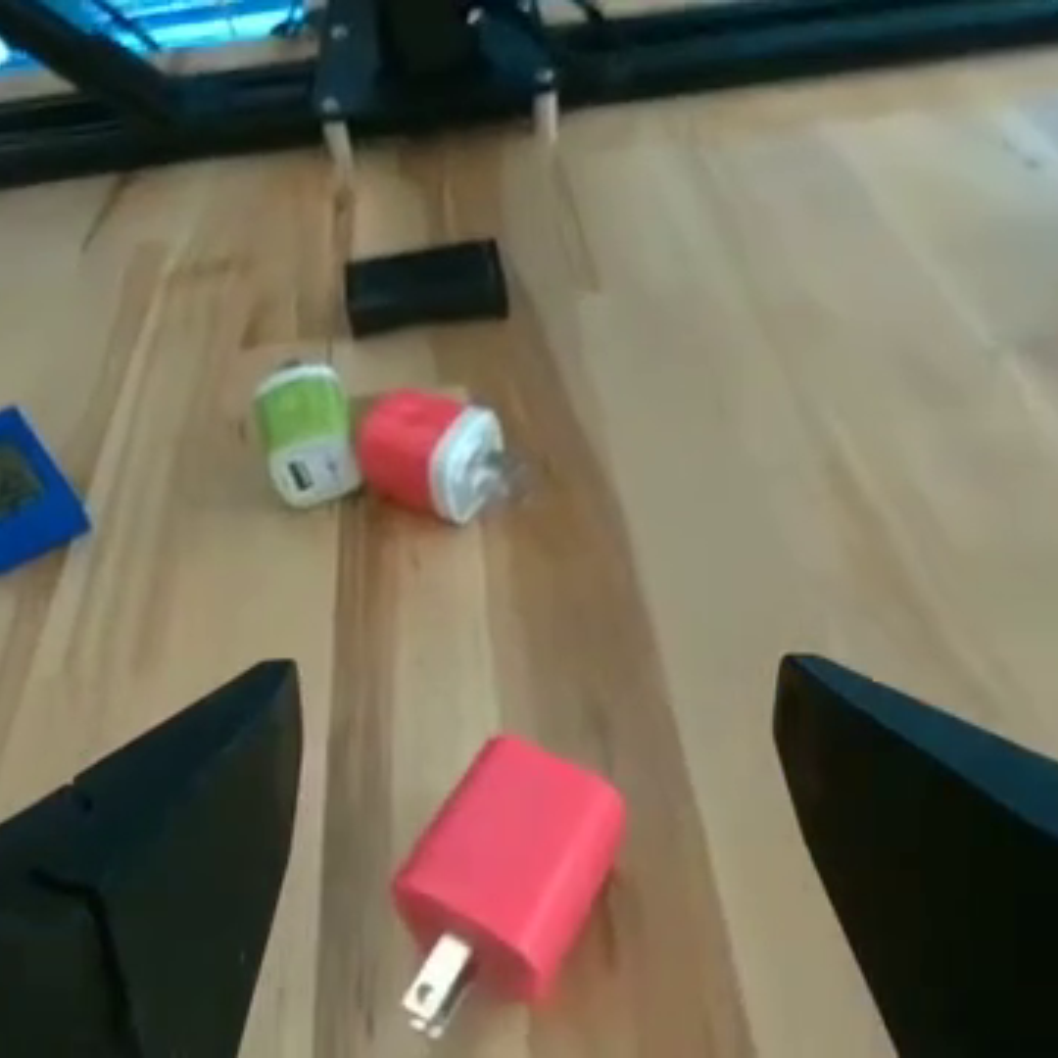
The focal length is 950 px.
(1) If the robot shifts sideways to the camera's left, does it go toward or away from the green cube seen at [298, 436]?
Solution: toward
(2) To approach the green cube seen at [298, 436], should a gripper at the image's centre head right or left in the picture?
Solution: left
